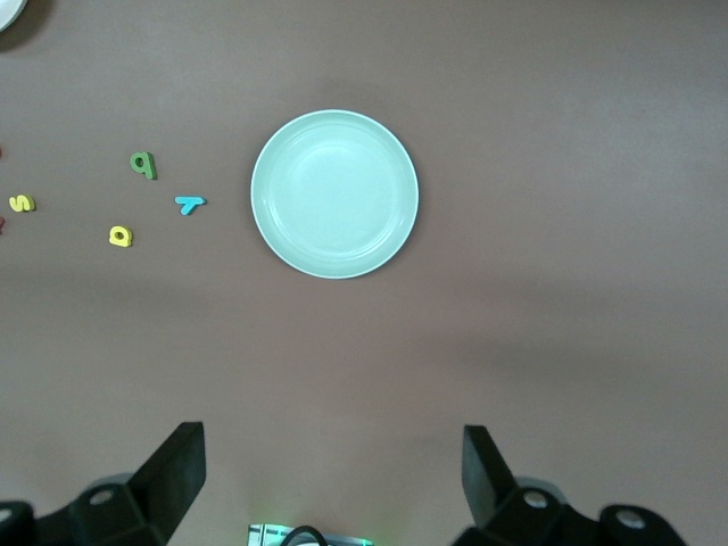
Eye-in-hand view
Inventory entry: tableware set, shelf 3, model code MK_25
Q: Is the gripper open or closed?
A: The gripper is open.
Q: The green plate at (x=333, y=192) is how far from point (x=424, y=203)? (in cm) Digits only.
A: 11.3
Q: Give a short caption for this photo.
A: Round plate and scattered toy letters
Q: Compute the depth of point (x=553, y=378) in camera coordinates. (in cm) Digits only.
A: 59.7
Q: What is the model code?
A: MK_25
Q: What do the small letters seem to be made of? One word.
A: Plastic
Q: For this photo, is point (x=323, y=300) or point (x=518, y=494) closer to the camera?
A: point (x=518, y=494)
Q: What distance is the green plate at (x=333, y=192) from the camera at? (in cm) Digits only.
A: 54.1
